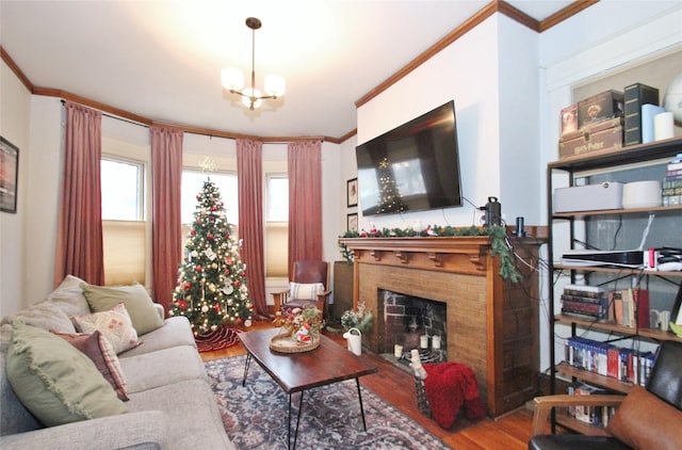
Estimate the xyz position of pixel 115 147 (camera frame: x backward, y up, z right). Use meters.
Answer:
(-4.39, 1.02, -2.98)

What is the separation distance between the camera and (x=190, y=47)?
3023mm

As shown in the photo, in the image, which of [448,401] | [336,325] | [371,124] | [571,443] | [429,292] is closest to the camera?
[571,443]

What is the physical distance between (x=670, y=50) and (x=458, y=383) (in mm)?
2540

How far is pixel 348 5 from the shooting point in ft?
8.25

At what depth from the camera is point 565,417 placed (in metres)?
2.08

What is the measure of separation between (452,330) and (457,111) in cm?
184

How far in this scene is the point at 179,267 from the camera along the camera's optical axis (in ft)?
14.8

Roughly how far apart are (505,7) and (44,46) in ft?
13.0

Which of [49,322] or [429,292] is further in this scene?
[429,292]

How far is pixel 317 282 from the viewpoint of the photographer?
15.9ft

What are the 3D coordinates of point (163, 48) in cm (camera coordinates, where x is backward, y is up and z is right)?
(-304, 162, -163)

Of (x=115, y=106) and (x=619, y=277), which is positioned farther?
(x=115, y=106)

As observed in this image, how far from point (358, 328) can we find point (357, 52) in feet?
9.19

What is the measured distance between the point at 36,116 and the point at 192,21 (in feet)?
8.30

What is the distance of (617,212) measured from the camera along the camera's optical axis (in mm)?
1962

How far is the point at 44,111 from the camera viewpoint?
380 cm

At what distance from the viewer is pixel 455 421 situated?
2.29 meters

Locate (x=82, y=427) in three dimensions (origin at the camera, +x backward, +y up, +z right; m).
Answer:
(-1.11, -0.68, -0.86)

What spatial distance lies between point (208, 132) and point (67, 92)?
170cm

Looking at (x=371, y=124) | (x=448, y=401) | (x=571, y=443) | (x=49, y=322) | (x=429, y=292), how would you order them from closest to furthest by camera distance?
(x=571, y=443), (x=49, y=322), (x=448, y=401), (x=429, y=292), (x=371, y=124)

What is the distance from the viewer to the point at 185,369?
2.09 meters

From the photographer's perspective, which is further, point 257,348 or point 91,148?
point 91,148
